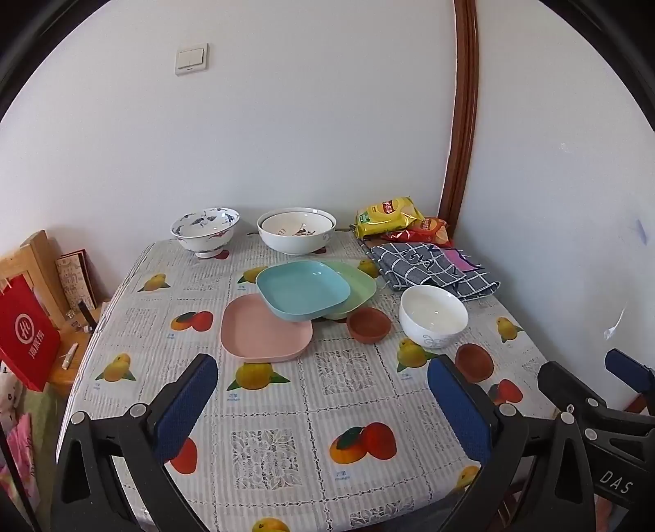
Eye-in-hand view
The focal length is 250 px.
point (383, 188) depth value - 0.729 m
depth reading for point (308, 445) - 0.256 m
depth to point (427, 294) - 0.429 m
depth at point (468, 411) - 0.072 m
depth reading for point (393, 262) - 0.505 m
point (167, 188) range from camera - 0.580 m
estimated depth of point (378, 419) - 0.287 m
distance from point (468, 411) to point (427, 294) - 0.383 m
